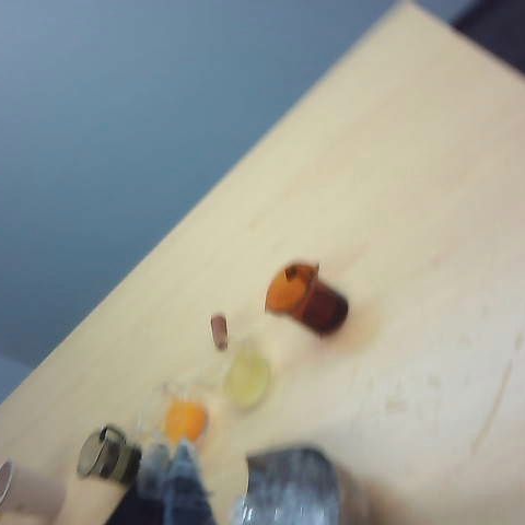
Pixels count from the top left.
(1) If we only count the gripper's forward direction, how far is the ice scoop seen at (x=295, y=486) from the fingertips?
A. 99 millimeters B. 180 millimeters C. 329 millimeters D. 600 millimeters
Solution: B.
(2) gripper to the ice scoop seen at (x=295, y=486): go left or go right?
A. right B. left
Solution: A.
